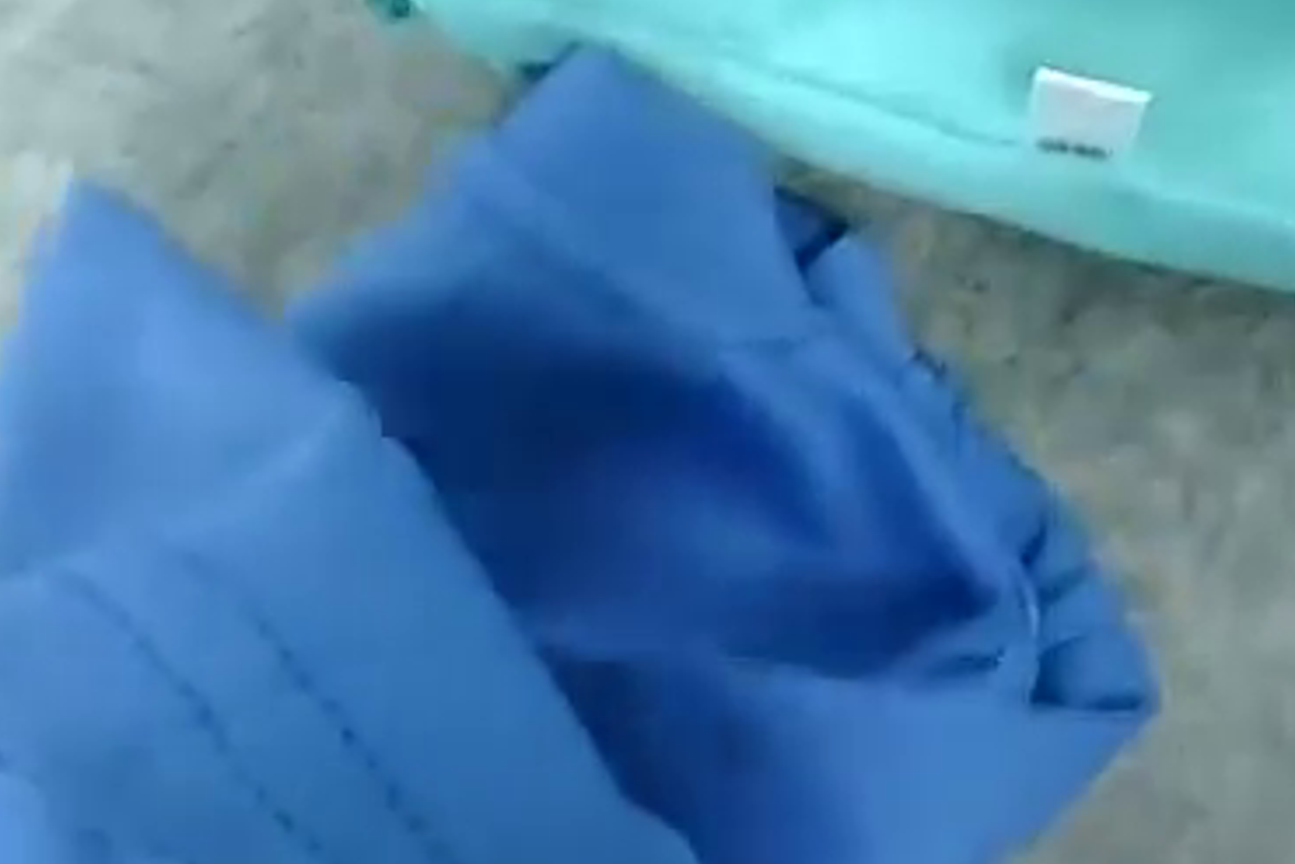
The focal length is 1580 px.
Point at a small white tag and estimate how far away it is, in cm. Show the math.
Location: (1079, 117)
Endpoints: (1031, 104), (1137, 129)
Size in pixels = sqrt((1137 - 1031)^2 + (129 - 104)^2) = 109 px
True size ≈ 1.3 cm
Distance = focal length * true size / size in pixels = 1580 * 1.3 / 109 = 18.8 cm
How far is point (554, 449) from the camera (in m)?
0.20
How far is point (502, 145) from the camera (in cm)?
19.1
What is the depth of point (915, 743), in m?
0.18
